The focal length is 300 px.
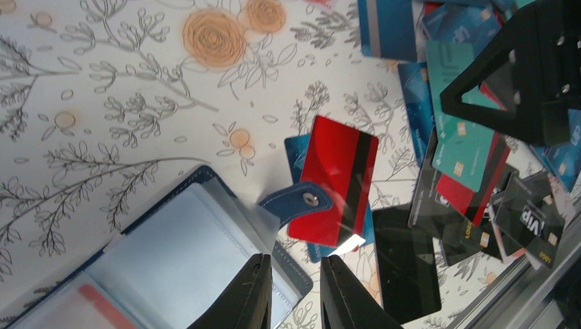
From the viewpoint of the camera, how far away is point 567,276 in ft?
0.919

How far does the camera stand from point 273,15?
20.3 cm

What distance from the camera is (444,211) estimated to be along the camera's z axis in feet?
0.777

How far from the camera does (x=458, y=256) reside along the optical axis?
0.780 ft

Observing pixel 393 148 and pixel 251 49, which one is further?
pixel 393 148

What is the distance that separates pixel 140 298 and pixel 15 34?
0.151 metres

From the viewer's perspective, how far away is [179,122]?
0.176 m

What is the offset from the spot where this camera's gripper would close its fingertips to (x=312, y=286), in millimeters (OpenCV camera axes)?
(12, 46, 100)

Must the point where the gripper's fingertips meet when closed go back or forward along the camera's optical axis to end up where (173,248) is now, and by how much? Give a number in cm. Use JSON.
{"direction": "forward", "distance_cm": 6.3}

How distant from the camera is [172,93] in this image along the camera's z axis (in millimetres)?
176

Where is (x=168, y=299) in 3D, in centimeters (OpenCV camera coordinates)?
(-6.5, 7.2, 15.5)

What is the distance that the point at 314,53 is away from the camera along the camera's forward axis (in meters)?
0.211

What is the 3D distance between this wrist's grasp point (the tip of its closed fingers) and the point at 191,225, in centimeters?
8.6

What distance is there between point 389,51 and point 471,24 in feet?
0.322

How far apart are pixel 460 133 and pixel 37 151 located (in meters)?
0.290

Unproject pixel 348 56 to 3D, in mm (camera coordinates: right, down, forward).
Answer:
(42, -80, 221)

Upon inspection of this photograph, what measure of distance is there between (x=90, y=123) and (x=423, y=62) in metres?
0.242

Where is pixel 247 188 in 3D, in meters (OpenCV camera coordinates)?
(-0.028, 0.015, 0.186)

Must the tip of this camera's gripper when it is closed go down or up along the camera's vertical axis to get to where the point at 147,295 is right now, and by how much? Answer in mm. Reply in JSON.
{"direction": "down", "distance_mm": 34}

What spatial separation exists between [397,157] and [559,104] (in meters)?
0.102

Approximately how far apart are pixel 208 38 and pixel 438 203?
0.684 feet

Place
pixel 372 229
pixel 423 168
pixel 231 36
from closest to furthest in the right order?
pixel 231 36 → pixel 372 229 → pixel 423 168

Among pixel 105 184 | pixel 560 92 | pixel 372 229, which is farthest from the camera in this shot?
pixel 372 229

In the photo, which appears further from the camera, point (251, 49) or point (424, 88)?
point (424, 88)

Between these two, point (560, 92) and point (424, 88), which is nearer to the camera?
point (560, 92)

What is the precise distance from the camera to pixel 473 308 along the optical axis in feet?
0.790

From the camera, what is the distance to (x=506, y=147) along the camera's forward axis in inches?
10.58
